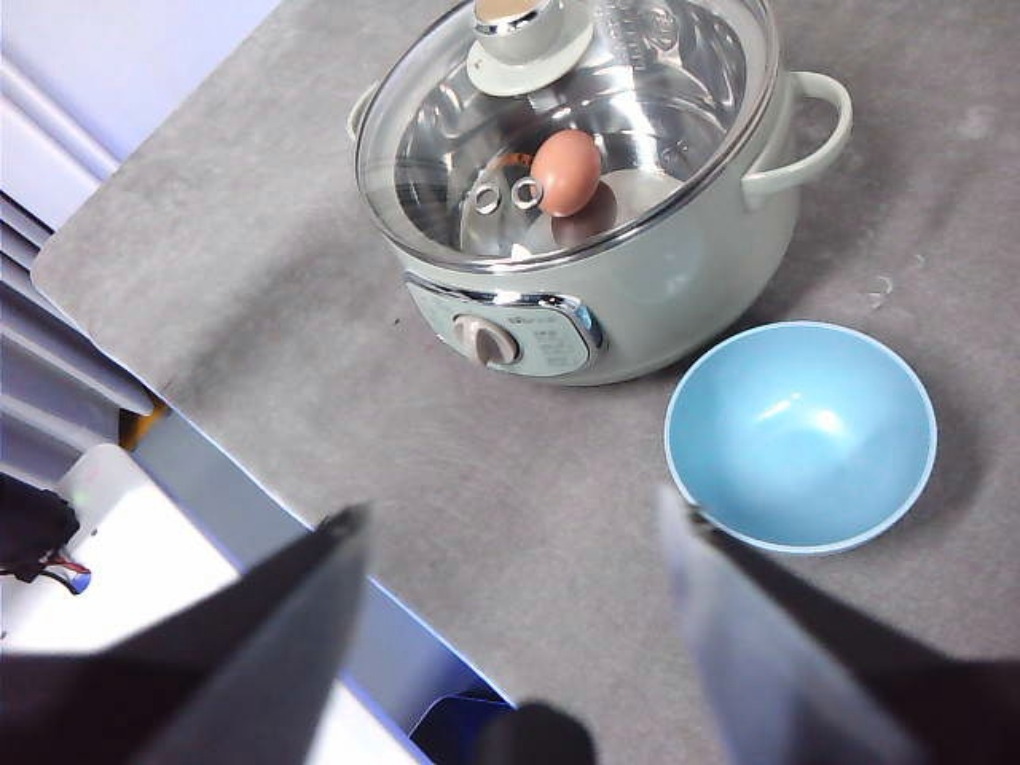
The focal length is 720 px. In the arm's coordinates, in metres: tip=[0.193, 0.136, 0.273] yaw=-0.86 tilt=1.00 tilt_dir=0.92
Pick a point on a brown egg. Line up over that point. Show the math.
Brown egg: at (568, 163)
Where the gripper would land: (685, 734)
Error right in the picture ≈ -0.023 m
Error up in the picture ≈ 0.298 m
Picture right, in the arm's axes = (cos(yaw), sin(yaw)) = (cos(-0.86), sin(-0.86)) = (0.652, -0.758)
Picture up, in the arm's axes = (-sin(yaw), cos(yaw)) = (0.758, 0.652)
Move = error right * picture right + error up * picture up = -0.023 * (0.652, -0.758) + 0.298 * (0.758, 0.652) = (0.211, 0.212) m
Goal = tip + move = (0.193, 0.136) + (0.211, 0.212) = (0.404, 0.348) m
Distance to move = sqrt(0.211^2 + 0.212^2) = 0.299 m
Lined up before the move (within 0.02 m)? 0.299 >= 0.02, so no
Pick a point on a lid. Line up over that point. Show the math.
Lid: at (657, 86)
Where the gripper would land: (685, 734)
Error right in the picture ≈ 0.035 m, after correcting for the viewing angle (in raw pixels, the point is left of the landing spot)
Error up in the picture ≈ 0.354 m
Picture right, in the arm's axes = (cos(yaw), sin(yaw)) = (cos(-0.86), sin(-0.86)) = (0.652, -0.758)
Picture up, in the arm's axes = (-sin(yaw), cos(yaw)) = (0.758, 0.652)
Move = error right * picture right + error up * picture up = 0.035 * (0.652, -0.758) + 0.354 * (0.758, 0.652) = (0.291, 0.204) m
Goal = tip + move = (0.193, 0.136) + (0.291, 0.204) = (0.484, 0.340) m
Distance to move = sqrt(0.291^2 + 0.204^2) = 0.355 m
Lined up before the move (within 0.02 m)? 0.355 >= 0.02, so no
